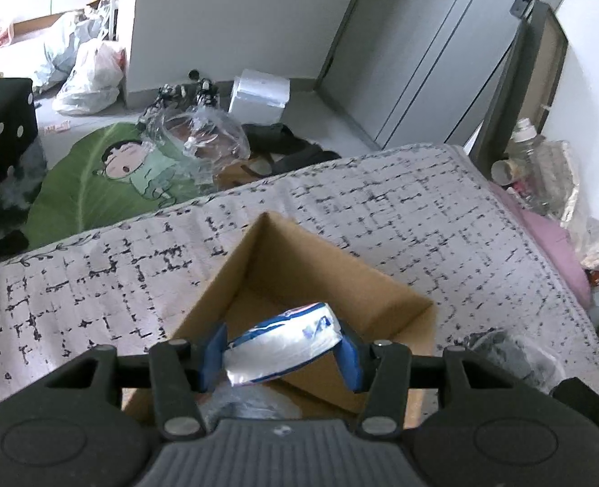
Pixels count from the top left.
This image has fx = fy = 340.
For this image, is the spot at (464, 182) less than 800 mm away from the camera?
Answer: Yes
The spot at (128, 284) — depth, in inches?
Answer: 10.2 in
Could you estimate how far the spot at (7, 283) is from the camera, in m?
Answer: 0.212 m
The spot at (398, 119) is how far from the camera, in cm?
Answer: 125.2 cm
